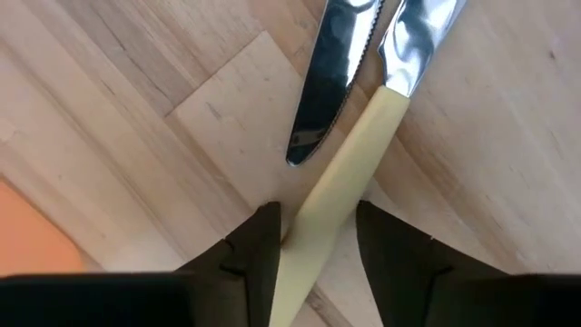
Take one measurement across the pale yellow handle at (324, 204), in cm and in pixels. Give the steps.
Actual size ~ 1.6 cm
Endpoints: (309, 196), (347, 216)
Size in pixels = sqrt((347 - 309)**2 + (216 - 196)**2) = 43 px
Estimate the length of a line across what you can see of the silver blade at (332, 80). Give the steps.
Actual size ~ 1.4 cm
Endpoints: (308, 72), (350, 87)
Size in pixels = sqrt((350 - 308)**2 + (87 - 72)**2) = 45 px
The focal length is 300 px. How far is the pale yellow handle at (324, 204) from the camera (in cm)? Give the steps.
Distance = focal length * actual size / size in pixels = 300 * 1.6 / 43 = 11.2 cm
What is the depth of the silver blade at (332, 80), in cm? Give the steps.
Distance = focal length * actual size / size in pixels = 300 * 1.4 / 45 = 9.3 cm
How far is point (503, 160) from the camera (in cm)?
9.7
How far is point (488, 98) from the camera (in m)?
0.091
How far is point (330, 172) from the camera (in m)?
0.100
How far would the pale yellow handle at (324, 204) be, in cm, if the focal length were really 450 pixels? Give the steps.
Distance = focal length * actual size / size in pixels = 450 * 1.6 / 43 = 16.7 cm
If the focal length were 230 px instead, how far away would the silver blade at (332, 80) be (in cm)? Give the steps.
Distance = focal length * actual size / size in pixels = 230 * 1.4 / 45 = 7.2 cm
